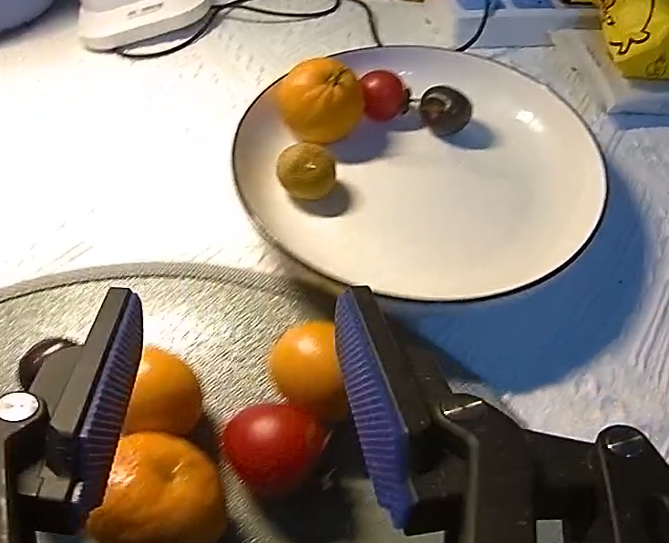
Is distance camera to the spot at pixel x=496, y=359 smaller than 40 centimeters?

yep

